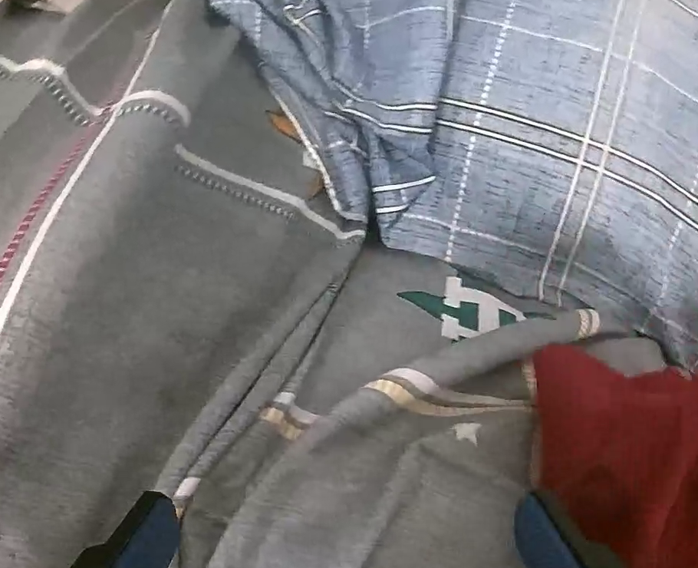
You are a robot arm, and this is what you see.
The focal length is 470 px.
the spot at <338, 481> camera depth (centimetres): 16.4
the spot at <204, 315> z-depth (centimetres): 20.3
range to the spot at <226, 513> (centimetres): 14.9
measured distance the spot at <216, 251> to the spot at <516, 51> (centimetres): 24.7
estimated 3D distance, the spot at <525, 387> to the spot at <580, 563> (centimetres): 16.1
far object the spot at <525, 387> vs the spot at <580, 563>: spot at <525, 387>
